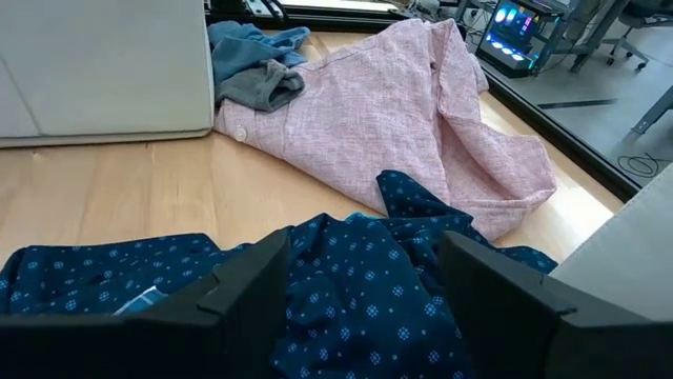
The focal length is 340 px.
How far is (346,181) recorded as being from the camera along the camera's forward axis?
0.311m

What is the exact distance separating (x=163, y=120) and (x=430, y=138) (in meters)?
0.257

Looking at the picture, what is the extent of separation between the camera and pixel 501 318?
7.4 centimetres

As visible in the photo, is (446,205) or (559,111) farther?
(559,111)

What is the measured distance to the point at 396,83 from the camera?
358 mm

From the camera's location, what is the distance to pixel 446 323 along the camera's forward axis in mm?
151

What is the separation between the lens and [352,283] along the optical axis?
17.5 cm

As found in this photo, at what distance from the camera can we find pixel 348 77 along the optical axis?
0.372 m

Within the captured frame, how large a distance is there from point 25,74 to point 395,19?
606 millimetres

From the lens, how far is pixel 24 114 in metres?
0.277

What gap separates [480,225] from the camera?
0.967 ft

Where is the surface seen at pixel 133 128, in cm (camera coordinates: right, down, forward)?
(-18.4, -5.7, 31.5)

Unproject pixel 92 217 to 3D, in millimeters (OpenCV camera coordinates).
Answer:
(-181, 20, 257)

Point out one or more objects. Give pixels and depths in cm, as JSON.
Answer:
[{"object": "small blue garment", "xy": [250, 42], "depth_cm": 39.5}]

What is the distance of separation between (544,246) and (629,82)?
422.5cm

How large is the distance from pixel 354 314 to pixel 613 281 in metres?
0.111

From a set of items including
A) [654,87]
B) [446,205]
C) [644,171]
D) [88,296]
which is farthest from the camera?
[654,87]

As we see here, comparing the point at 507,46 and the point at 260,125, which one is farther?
the point at 507,46
